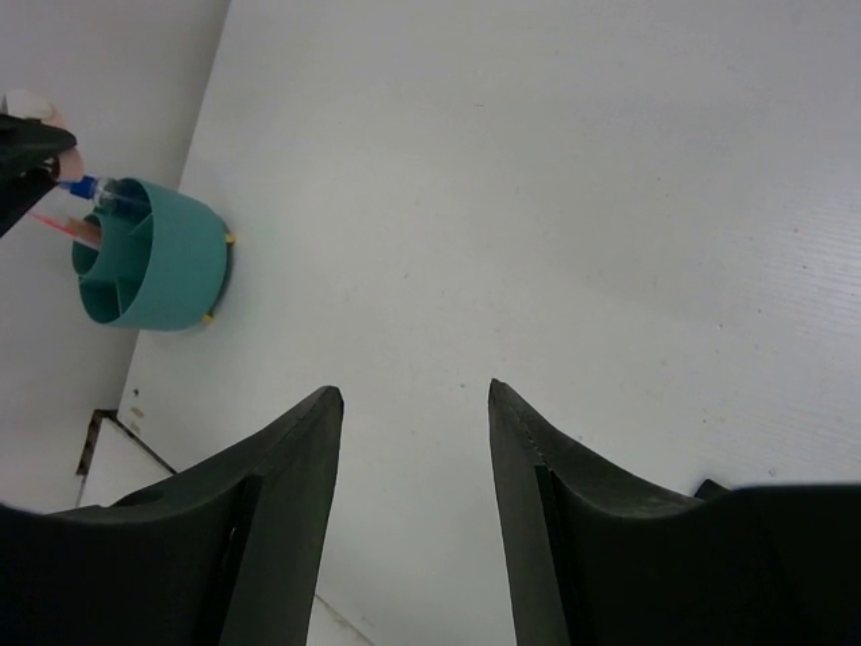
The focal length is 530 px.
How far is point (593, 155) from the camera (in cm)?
35.6
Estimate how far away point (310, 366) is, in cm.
48.1
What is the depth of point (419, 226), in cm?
43.0
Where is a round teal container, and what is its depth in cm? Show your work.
Location: (154, 276)
Edges: (128, 326), (171, 190)
Apparent span = sqrt((171 - 128)^2 + (326 - 190)^2) = 143 px
Actual span: about 13.6 cm
Distance = focal length * actual span / apparent span = 530 * 13.6 / 143 = 50.4 cm
